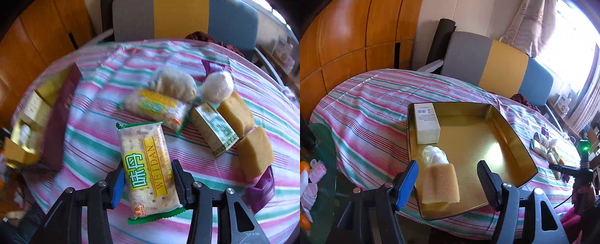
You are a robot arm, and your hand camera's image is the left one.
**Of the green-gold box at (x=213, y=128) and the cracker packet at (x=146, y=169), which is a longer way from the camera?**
green-gold box

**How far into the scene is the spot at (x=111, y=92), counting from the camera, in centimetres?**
21

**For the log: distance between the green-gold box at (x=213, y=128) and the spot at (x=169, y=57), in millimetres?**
226

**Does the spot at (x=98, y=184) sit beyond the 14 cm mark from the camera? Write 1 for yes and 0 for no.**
0

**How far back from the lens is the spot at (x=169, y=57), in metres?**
0.25

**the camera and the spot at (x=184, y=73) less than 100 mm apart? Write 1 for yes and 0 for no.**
0

